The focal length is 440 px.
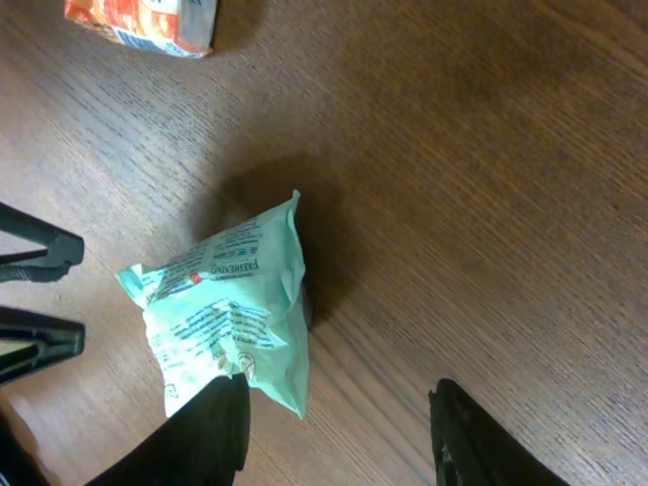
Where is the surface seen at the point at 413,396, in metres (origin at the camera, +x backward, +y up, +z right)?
(-0.184, -0.065, 0.038)

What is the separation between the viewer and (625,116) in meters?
0.128

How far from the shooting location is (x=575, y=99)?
13.3 centimetres

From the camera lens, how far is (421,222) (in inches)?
6.54

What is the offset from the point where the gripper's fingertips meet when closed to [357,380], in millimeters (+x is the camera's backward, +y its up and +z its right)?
(-101, -27, 14)

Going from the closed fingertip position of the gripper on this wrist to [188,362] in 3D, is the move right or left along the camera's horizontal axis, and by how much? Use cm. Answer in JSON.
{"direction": "left", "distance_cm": 6.3}

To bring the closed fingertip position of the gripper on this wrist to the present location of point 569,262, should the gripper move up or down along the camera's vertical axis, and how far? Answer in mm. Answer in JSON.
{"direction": "up", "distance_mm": 28}

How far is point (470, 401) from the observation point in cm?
8.0

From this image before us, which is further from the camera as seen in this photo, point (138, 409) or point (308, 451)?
point (138, 409)

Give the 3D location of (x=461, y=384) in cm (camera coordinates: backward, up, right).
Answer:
(-17.2, -5.6, 5.4)

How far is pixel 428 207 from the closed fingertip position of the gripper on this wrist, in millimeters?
92

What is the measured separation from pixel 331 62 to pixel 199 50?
0.202ft

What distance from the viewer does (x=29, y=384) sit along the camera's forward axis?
13.99 inches

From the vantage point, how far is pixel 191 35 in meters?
0.183

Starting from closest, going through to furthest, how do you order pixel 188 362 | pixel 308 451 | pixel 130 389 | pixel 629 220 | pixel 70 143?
pixel 629 220 < pixel 188 362 < pixel 308 451 < pixel 70 143 < pixel 130 389

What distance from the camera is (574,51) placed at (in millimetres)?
131

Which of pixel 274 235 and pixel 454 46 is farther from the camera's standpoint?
pixel 274 235

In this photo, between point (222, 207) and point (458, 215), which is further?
point (222, 207)

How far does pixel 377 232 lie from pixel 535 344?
0.071 metres

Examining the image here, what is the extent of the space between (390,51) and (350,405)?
0.151 meters

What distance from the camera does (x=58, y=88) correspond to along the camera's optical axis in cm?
25.7

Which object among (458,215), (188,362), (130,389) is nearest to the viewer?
(458,215)

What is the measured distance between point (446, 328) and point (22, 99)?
0.290m

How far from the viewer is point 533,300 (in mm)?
152

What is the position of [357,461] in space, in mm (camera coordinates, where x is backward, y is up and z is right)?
(-206, -103, 16)

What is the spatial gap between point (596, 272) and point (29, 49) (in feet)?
1.044

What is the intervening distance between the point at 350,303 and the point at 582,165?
0.333 ft
